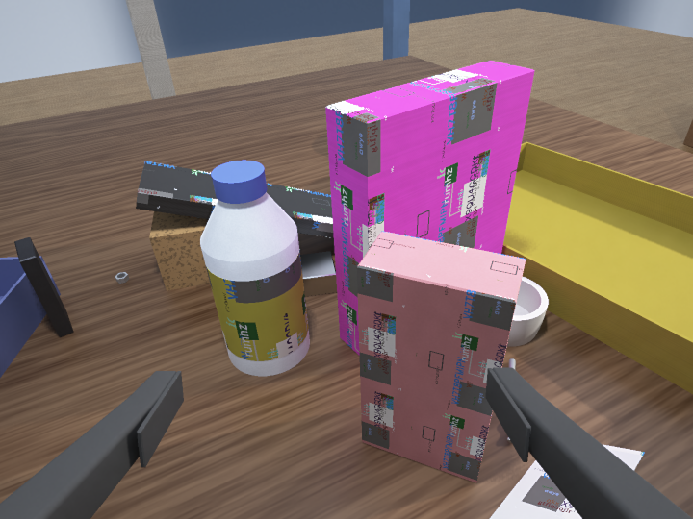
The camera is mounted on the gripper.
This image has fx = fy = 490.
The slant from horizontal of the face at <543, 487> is 35°.
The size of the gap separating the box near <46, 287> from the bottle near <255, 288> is 12.6 centimetres.
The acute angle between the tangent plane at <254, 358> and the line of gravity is 1°.
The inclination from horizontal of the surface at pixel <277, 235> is 58°.
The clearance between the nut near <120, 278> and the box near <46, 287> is 4.6 centimetres.
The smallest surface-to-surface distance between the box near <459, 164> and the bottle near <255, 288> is 2.2 centimetres.
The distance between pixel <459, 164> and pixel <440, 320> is 12.5 centimetres.
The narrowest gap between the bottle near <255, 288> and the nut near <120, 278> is 13.0 centimetres.
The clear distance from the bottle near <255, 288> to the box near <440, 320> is 6.6 centimetres.
